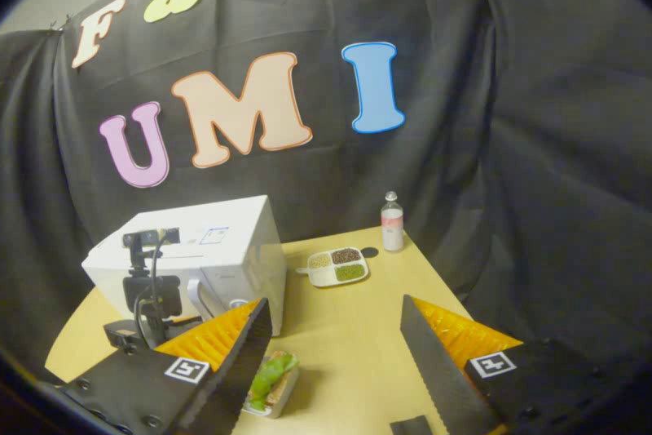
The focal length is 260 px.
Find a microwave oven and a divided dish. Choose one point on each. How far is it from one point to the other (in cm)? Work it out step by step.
Microwave oven: at (194, 261), depth ≈ 38.9 cm
Divided dish: at (337, 267), depth ≈ 68.2 cm
Difference across the image ≈ 26.6 cm
Depth difference = 68.2 - 38.9 = 29.3 cm
Total distance = √(difference across the image² + depth difference²) = √(26.6² + 29.3²) = 39.6 cm
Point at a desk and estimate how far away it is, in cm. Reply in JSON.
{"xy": [357, 350], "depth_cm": 42.7}
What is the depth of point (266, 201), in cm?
62.0
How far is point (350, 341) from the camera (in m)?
0.452
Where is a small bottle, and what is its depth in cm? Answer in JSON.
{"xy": [391, 223], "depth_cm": 68.9}
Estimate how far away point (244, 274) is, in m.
0.388
